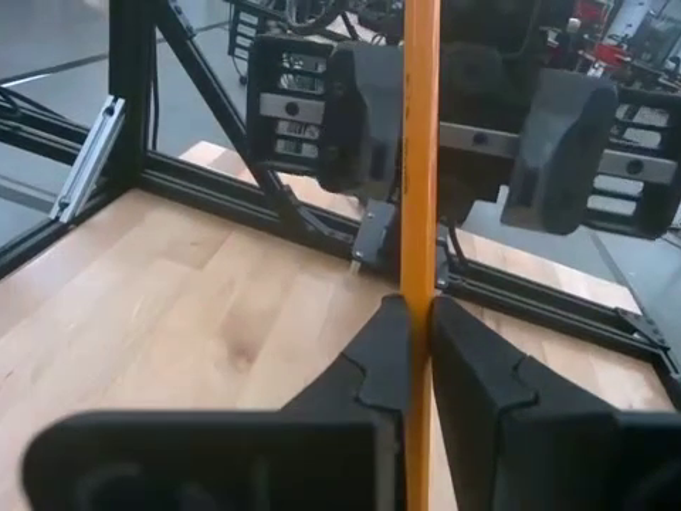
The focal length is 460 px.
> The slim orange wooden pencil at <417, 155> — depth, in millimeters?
97 mm
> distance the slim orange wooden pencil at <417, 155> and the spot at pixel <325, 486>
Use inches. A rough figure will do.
3 in
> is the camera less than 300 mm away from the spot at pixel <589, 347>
No
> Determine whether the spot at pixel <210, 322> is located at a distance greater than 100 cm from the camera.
No
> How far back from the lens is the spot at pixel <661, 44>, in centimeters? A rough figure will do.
405 cm
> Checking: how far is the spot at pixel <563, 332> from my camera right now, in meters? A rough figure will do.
0.59 m
